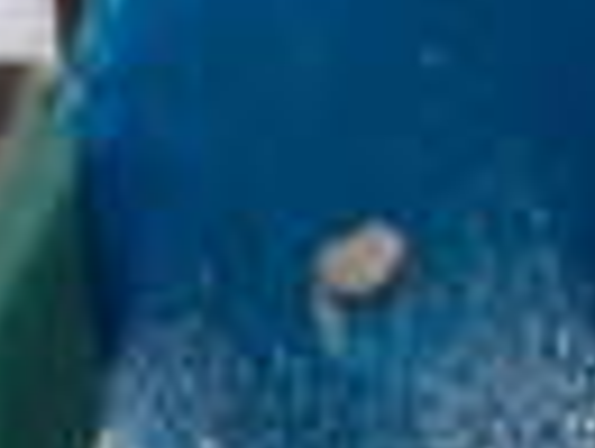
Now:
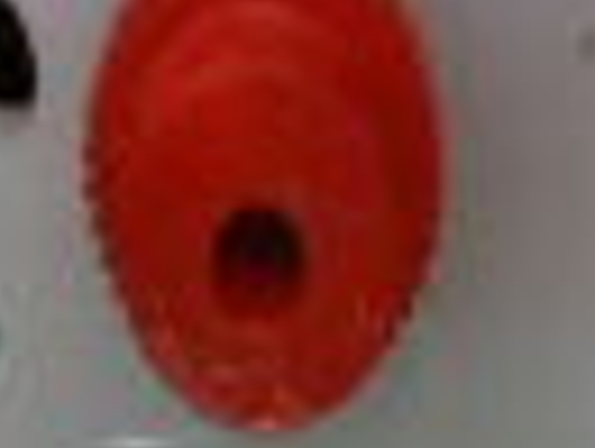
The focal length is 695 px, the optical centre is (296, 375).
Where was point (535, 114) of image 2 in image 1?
out of view
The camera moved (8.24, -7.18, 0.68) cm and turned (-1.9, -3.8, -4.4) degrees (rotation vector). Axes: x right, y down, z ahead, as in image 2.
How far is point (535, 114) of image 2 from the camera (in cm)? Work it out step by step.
Same point in image 1: out of view, so can't triangulate
Estimated depth ≈ 22.0 cm
